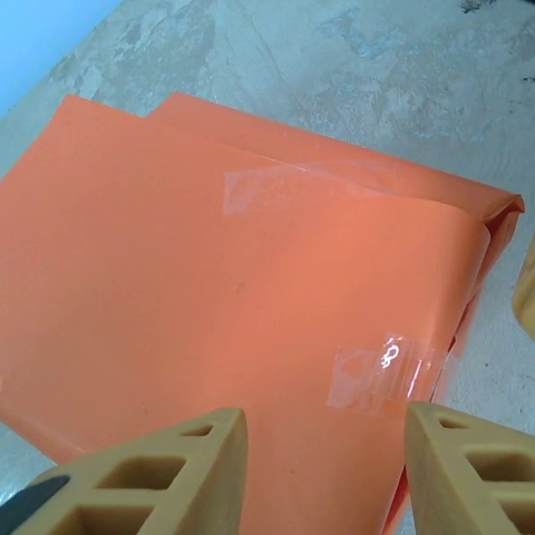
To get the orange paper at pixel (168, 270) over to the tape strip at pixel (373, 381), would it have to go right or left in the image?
right
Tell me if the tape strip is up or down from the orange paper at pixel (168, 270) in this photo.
down
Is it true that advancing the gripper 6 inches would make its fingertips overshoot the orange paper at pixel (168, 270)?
Yes
